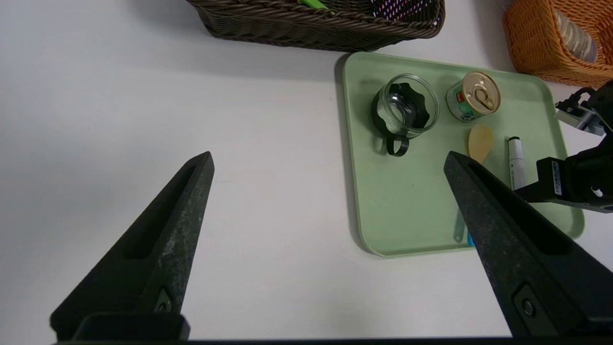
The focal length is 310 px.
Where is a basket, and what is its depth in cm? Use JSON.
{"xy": [362, 24], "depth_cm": 31.3}
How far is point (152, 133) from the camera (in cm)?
32.4
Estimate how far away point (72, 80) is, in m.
0.314
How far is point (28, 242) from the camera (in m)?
0.274
